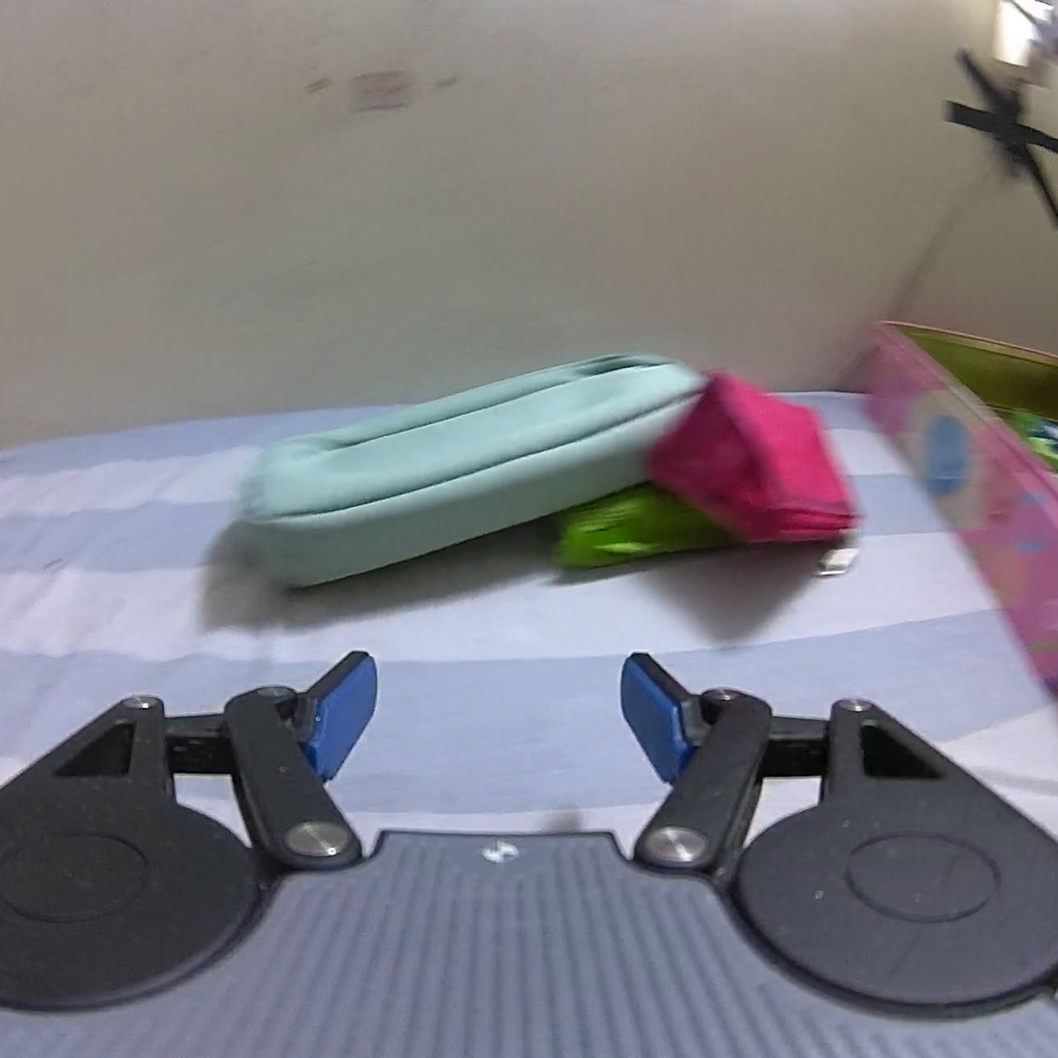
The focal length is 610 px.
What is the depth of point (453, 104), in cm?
30.4
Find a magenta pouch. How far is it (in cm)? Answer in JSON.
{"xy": [748, 465], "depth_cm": 21.9}
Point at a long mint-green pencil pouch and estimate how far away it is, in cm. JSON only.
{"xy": [447, 481], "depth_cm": 23.7}
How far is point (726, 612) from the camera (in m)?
0.236
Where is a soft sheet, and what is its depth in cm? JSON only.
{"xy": [64, 587], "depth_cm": 26.0}
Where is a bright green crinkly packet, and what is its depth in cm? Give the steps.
Pixel: (626, 530)
Edges: (633, 486), (646, 558)
Size in the image = √((646 - 633)² + (558 - 486)²) = 73 px
True size ≈ 3.1 cm
Depth = focal length · true size / size in the image = 610 · 3.1 / 73 = 25.9 cm
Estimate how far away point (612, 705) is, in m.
0.204
